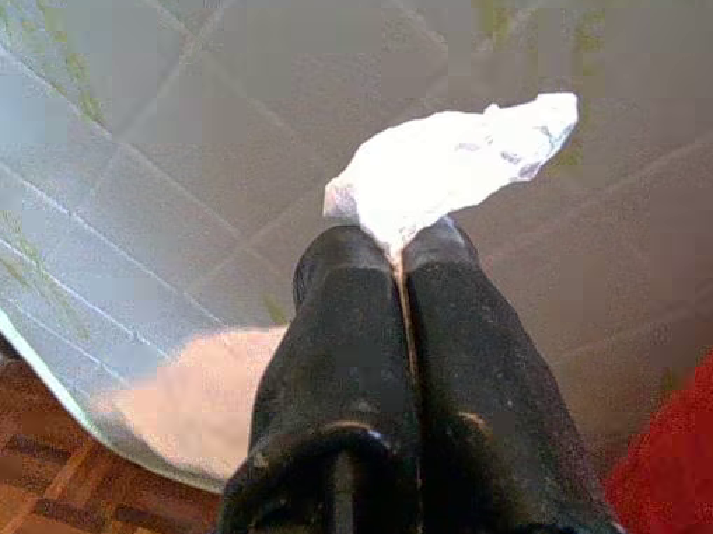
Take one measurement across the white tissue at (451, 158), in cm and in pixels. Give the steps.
Real span ~ 1.7 cm
Endpoints: (427, 118), (478, 202)
Apparent span = sqrt((478 - 427)**2 + (202 - 118)**2) = 98 px
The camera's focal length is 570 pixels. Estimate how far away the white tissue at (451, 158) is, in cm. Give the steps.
Distance from the camera = focal length * real span / apparent span = 570 * 1.7 / 98 = 9.9 cm
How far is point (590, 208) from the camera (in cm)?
30.1
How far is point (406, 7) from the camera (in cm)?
25.6
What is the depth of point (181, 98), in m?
0.330
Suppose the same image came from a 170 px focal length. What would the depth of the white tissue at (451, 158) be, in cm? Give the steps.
Distance from the camera = focal length * real span / apparent span = 170 * 1.7 / 98 = 2.9 cm
